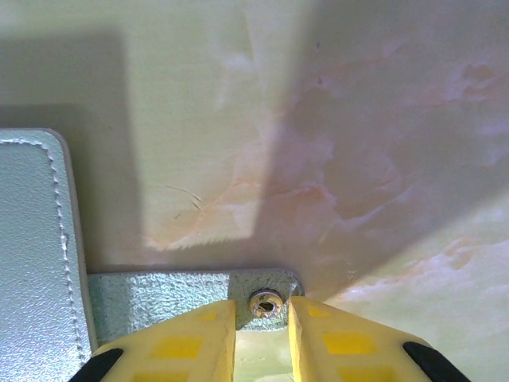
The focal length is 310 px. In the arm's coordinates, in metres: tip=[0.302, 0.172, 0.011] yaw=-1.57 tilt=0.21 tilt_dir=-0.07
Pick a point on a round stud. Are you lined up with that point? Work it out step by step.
Round stud: at (266, 302)
Spot straight below the gripper: (262, 312)
Error right in the picture ≈ 0.001 m
Error up in the picture ≈ 0.004 m
Picture right, in the arm's axes = (cos(yaw), sin(yaw)) = (cos(-1.57), sin(-1.57)) = (0.001, -1.000)
Picture up, in the arm's axes = (-sin(yaw), cos(yaw)) = (1.000, 0.001)
Move = error right × picture right + error up × picture up = 0.001 × (0.001, -1.000) + 0.004 × (1.000, 0.001) = (0.004, -0.001) m
Goal = tip + move = (0.302, 0.172) + (0.004, -0.001) = (0.306, 0.171) m
Length of the move = √(0.004² + (-0.001)²) = 0.004 m
Lined up (within 0.02 m)? 0.004 < 0.02, so yes
